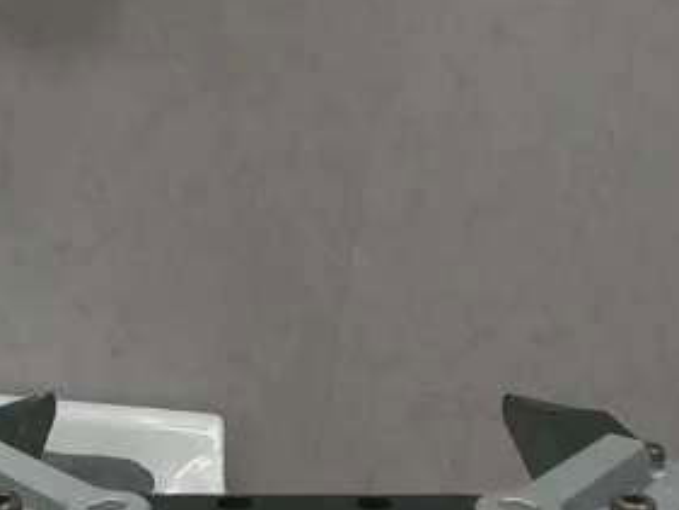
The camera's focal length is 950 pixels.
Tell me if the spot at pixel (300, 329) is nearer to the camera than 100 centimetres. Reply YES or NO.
YES
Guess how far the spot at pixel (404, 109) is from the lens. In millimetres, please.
roughly 684 millimetres
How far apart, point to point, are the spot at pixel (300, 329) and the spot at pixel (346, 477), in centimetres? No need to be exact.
roughly 13 centimetres
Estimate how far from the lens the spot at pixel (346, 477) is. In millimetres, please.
roughly 746 millimetres
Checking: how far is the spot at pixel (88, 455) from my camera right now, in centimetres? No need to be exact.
roughly 65 centimetres
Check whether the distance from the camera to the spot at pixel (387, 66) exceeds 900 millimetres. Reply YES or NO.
NO
